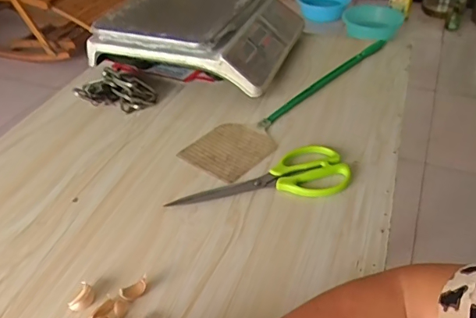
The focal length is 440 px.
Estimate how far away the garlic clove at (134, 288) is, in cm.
46.6
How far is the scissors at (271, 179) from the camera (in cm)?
59.8
